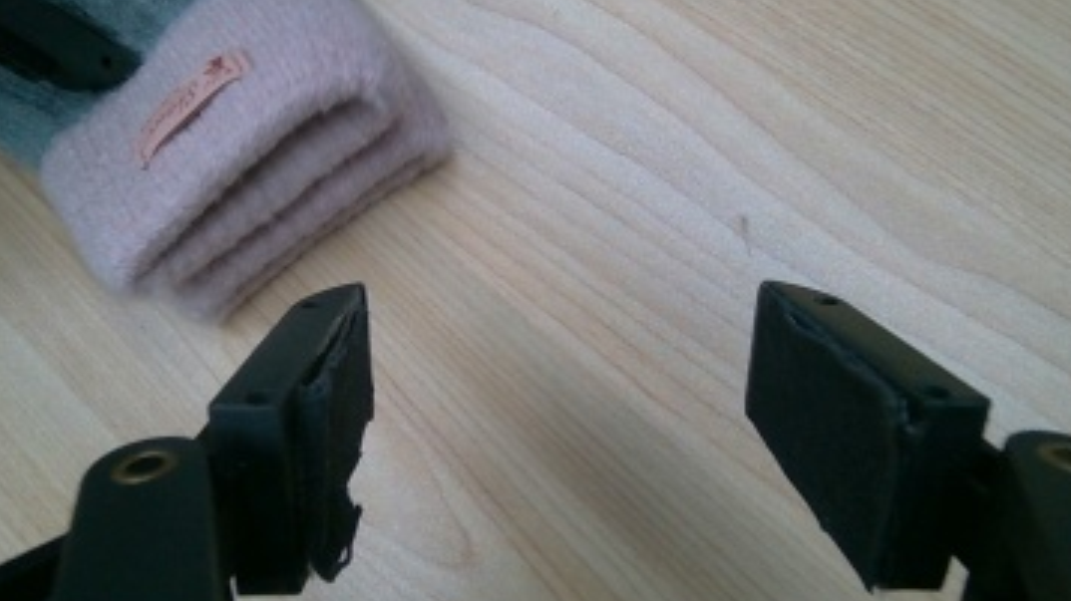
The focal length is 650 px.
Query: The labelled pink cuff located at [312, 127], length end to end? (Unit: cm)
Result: My estimate is 8.8 centimeters.
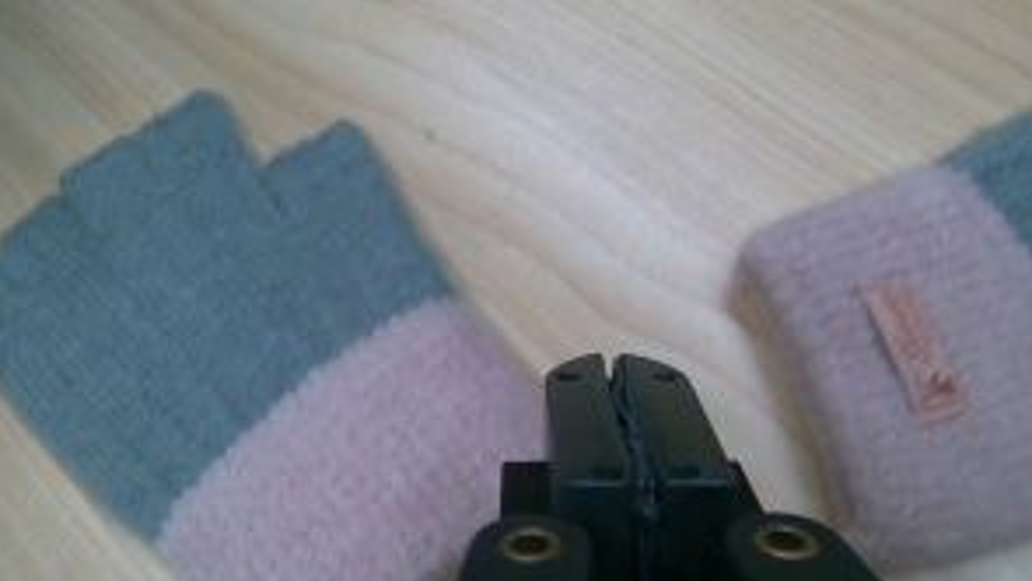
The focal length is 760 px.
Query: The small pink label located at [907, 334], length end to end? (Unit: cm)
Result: My estimate is 3.1 centimeters.
